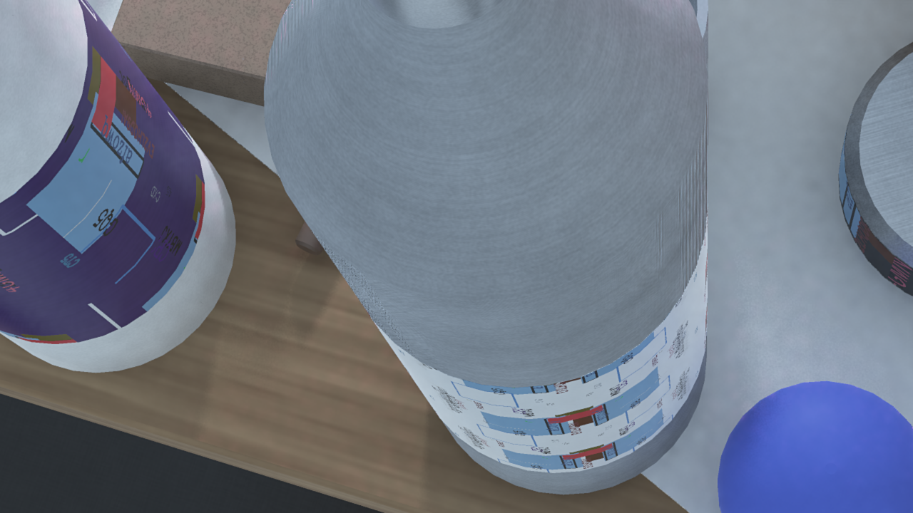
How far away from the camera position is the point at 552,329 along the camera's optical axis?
37.9 centimetres

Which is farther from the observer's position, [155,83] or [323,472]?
[155,83]

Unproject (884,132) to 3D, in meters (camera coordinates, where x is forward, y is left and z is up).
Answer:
(0.556, -0.129, 0.037)

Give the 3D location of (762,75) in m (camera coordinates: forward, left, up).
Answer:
(0.604, -0.100, 0.059)

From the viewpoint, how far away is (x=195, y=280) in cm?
58.2

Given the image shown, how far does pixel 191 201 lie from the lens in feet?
1.838

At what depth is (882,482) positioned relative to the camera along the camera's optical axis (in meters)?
0.505

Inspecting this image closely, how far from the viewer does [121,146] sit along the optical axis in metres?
0.495

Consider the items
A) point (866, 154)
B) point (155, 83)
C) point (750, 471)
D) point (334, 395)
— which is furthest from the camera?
point (155, 83)

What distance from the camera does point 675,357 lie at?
47.2 centimetres

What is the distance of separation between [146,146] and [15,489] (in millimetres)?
912

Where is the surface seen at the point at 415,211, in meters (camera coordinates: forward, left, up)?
(0.338, 0.007, 0.008)

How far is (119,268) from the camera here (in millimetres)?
531

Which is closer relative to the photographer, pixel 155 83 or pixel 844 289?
pixel 844 289

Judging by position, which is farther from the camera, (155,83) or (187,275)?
(155,83)

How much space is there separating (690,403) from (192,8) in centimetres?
20.6

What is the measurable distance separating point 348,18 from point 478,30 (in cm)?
2.8

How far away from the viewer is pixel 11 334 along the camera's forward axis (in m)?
0.566

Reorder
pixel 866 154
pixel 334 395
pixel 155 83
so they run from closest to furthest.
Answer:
pixel 866 154 < pixel 334 395 < pixel 155 83

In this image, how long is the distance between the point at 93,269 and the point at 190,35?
0.112m

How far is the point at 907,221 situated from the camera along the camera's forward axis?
548mm

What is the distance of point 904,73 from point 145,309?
0.242 meters

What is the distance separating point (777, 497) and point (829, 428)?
2.4cm
